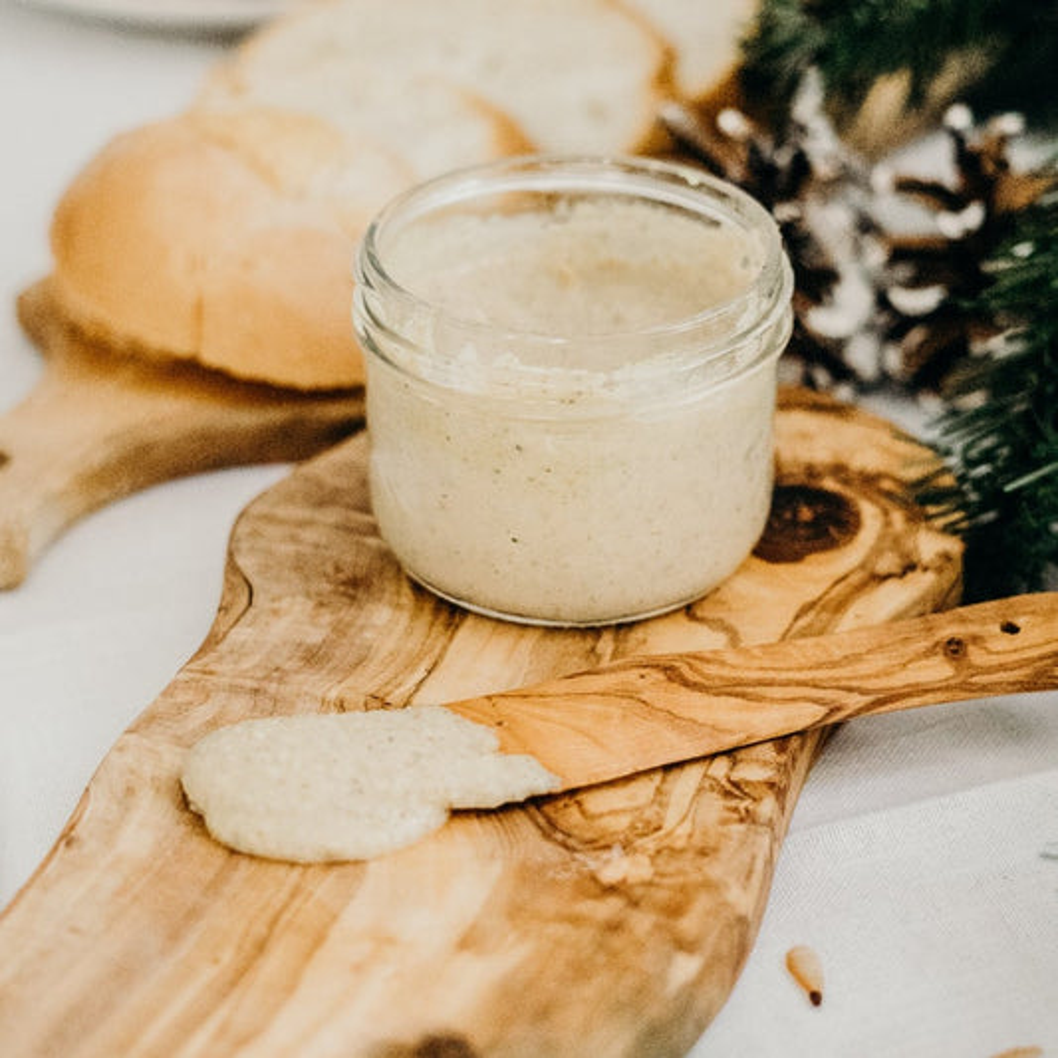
[request] What would you say the width of the glass jar is?
[reply] About 8.7 cm, judging by the image.
[request] Work out which of the glass jar and the jar rim is closer to the camera.
[reply] The nearer one is the glass jar.
[request] What's the physical length of the jar rim?
[reply] close to 8.5 cm
